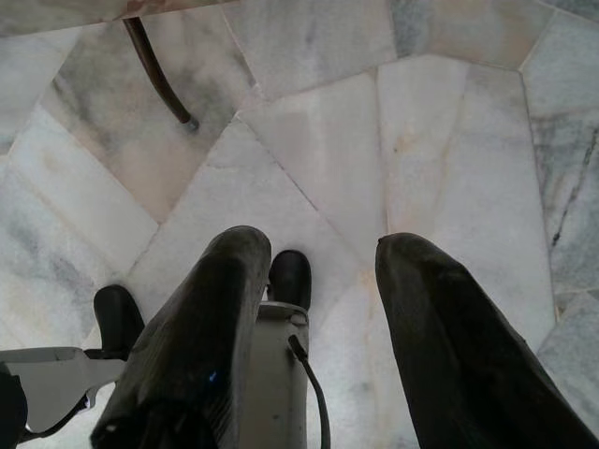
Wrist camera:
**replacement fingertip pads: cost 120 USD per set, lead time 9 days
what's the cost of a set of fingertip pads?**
120 USD per set

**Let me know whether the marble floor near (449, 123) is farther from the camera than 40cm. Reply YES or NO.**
YES

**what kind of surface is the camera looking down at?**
It's a floor of irregular polished stone slabs that look like marble.

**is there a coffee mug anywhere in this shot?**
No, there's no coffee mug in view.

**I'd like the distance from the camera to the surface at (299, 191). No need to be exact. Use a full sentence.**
As far as I can tell, the surface at (299, 191) is 65cm from the camera.

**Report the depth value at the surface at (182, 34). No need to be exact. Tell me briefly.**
The surface at (182, 34) lies at roughly 66cm from the camera.

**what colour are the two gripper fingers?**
Black

